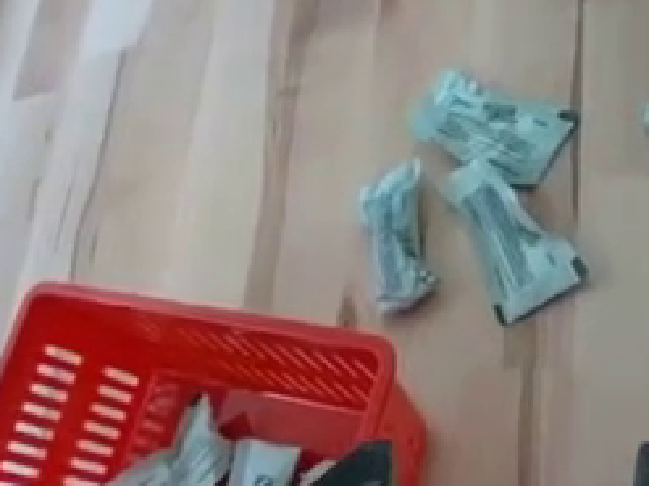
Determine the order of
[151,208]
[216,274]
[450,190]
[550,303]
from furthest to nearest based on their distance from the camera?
[151,208], [216,274], [450,190], [550,303]

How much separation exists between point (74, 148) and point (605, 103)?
0.256 m

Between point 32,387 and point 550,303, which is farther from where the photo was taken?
point 32,387

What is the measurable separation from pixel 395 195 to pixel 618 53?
0.092m

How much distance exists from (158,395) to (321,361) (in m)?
0.105

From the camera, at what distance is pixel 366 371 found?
244mm

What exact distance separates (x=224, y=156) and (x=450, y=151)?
0.360ft

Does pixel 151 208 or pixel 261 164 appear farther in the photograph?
pixel 151 208

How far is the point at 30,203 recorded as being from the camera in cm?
43.1

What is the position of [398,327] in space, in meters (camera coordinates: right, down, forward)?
(0.026, 0.029, 0.293)

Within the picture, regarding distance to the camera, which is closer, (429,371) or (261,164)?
(429,371)

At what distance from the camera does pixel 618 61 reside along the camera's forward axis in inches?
11.44

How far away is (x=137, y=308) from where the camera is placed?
0.279 m

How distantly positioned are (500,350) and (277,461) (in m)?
0.084

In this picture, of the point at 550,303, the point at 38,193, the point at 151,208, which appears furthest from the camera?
the point at 38,193

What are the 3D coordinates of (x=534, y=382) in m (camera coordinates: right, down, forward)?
(0.066, 0.043, 0.258)

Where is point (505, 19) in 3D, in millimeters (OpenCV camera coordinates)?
(69, -84, 325)

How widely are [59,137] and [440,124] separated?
211mm

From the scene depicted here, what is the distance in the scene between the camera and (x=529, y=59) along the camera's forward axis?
1.023ft

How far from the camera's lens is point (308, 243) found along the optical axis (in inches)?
12.98

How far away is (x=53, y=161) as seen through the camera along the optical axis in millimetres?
434

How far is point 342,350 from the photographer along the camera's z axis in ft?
0.781

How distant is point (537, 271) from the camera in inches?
10.55
